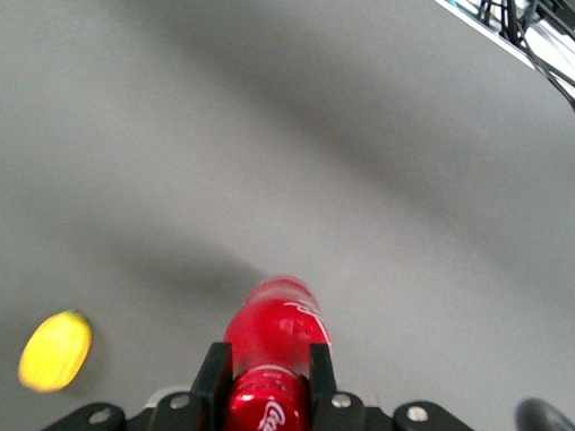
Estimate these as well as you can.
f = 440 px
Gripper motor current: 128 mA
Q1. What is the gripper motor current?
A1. The gripper motor current is 128 mA.

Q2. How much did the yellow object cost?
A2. Can't tell from the photo.

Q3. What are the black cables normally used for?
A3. Carrying power or data.

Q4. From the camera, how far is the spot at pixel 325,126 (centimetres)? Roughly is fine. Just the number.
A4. 46

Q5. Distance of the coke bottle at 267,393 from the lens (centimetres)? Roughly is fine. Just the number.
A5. 12

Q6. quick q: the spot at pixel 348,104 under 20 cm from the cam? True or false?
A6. False.

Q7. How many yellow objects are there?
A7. There is one yellow object.

